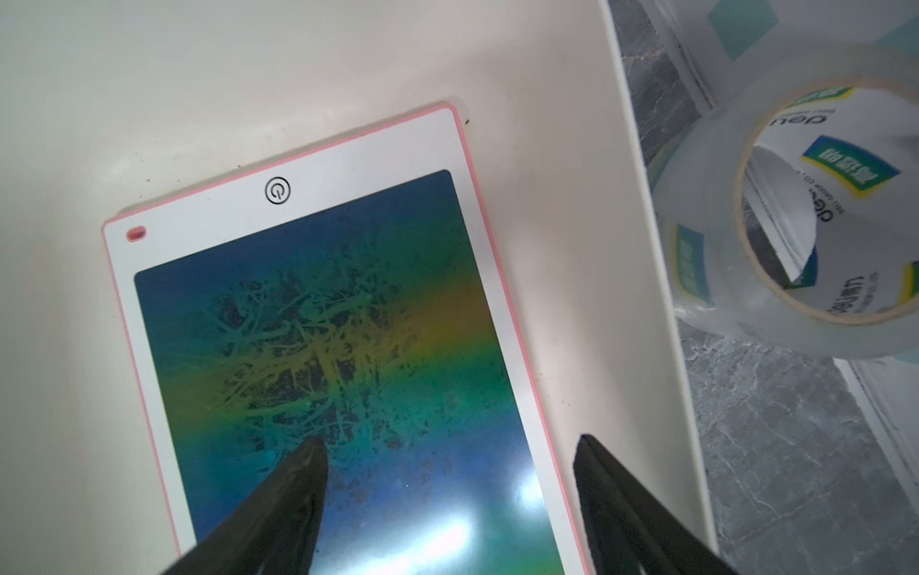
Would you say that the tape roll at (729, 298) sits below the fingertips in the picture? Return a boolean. False.
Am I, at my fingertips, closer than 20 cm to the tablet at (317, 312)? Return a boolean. True
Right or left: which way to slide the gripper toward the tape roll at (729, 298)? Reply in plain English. It's right for the tape roll at (729, 298).
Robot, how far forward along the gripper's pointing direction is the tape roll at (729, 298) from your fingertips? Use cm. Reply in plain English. Still 4.6 cm.
